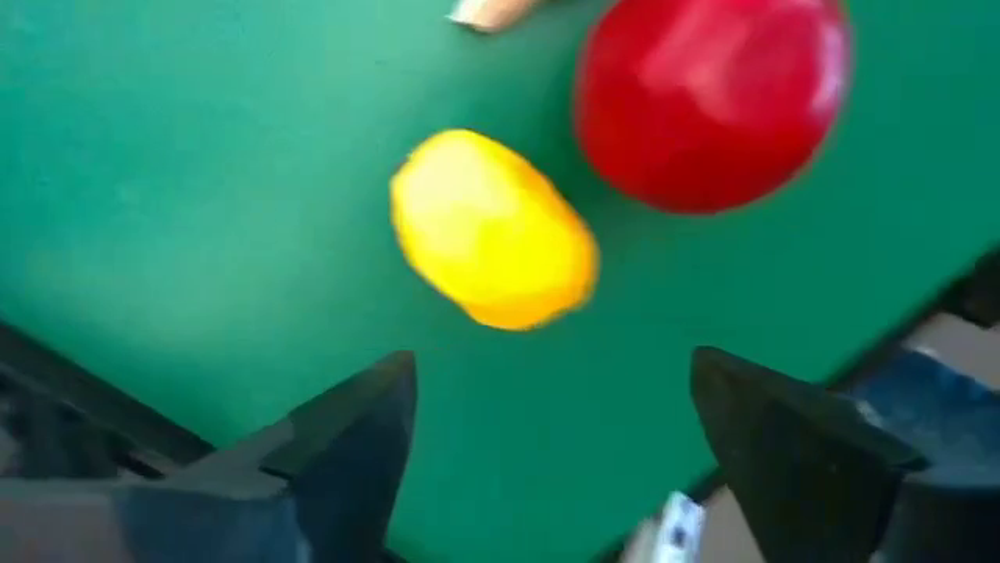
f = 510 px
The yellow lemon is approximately 4.8 centimeters in width.
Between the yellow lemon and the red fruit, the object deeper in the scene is the yellow lemon.
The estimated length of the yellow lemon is 7.0 centimeters.
